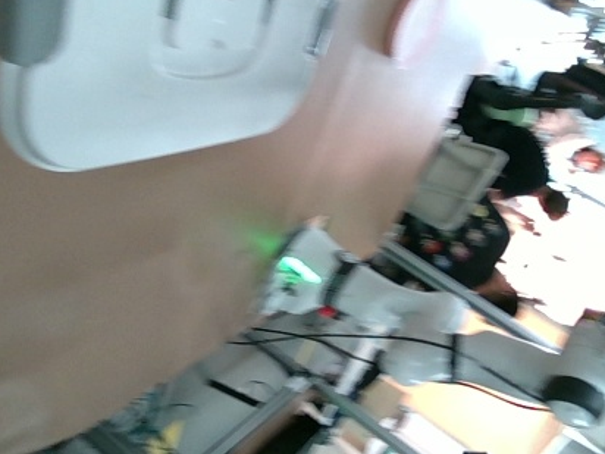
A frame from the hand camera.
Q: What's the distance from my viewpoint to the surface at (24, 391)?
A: 758 millimetres.
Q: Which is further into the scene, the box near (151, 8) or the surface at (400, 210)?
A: I think the surface at (400, 210).
